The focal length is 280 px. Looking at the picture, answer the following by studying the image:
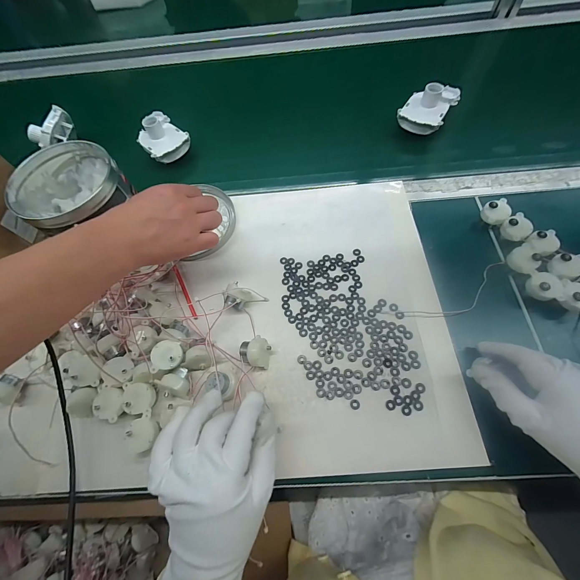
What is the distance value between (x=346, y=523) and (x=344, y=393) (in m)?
0.184

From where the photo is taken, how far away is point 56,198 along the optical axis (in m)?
0.396

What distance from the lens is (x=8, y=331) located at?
0.647ft

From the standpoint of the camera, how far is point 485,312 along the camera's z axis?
1.100 ft

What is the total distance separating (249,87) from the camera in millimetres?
814

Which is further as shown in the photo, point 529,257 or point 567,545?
point 567,545

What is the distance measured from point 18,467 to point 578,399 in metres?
0.560

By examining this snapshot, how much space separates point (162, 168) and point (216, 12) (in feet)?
1.720

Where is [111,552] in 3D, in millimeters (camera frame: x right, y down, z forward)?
(-260, 384, 402)

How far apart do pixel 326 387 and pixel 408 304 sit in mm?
145

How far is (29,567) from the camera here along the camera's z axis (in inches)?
15.57

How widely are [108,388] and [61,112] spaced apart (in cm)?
49.3

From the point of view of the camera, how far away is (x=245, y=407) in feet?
0.857

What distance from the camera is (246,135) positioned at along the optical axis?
0.900m

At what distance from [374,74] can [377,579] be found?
100.8cm

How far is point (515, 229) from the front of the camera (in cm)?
35.0

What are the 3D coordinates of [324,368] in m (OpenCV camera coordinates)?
(0.041, 0.093, 0.324)

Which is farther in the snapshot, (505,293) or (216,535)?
(505,293)

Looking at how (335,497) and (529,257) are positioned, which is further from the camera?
(335,497)

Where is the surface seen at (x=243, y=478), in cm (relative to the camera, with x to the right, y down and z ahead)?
(-3.9, 15.6, 22.9)

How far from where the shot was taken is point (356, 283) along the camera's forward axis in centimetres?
36.5

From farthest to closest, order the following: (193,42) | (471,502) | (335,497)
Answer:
(193,42) → (335,497) → (471,502)

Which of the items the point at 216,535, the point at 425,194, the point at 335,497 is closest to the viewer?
the point at 216,535
